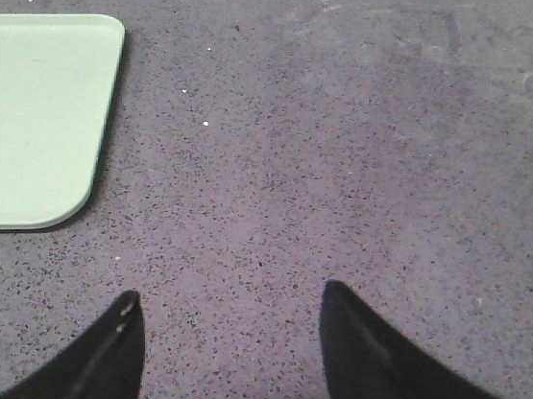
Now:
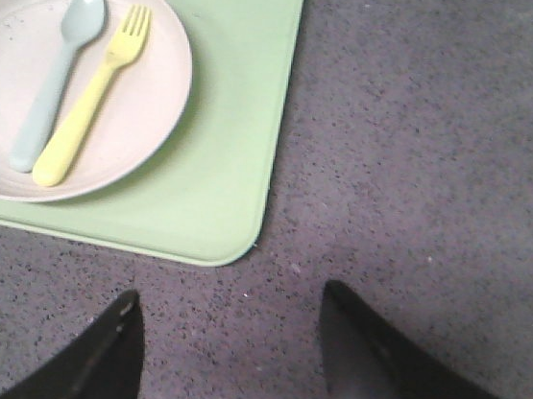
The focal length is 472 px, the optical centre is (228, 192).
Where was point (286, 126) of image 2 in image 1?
[116, 121]
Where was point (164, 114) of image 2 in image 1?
[1, 123]
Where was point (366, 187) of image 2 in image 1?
[188, 153]
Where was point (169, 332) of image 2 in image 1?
[2, 292]
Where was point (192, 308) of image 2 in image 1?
[27, 268]
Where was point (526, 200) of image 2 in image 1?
[319, 142]
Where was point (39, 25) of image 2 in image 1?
out of view
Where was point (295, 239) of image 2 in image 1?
[127, 198]
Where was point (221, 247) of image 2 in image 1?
[55, 213]
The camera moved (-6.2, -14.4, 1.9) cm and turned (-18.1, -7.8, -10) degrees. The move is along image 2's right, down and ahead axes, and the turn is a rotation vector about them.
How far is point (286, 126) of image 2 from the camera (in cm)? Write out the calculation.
In image 1: (116, 121)
Lens distortion: small
Corrected for the turn = (116, 121) rotated by (18.1, 7.8, 10) degrees = (203, -56)
Disparity in y = -56 - 126 = -182 px
Pixels from centre = -56 - 192 = -248 px
Depth = (focal length * move down - pixels from centre * move ahead) / disparity = (472 * (-14.4) - (-248) * 1.9) / (-182) = (-6796.8 - (-471.2)) / (-182) = -6325.6 / (-182) = 34.8 cm
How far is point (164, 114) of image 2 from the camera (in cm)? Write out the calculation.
In image 1: (1, 123)
Lens distortion: small
Corrected for the turn = (1, 123) rotated by (18.1, 7.8, 10) degrees = (84, -70)
Disparity in y = -70 - 114 = -184 px
Pixels from centre = -70 - 192 = -262 px
Depth = (focal length * move down - pixels from centre * move ahead) / disparity = (472 * (-14.4) - (-262) * 1.9) / (-184) = (-6796.8 - (-497.8)) / (-184) = -6299 / (-184) = 34.2 cm
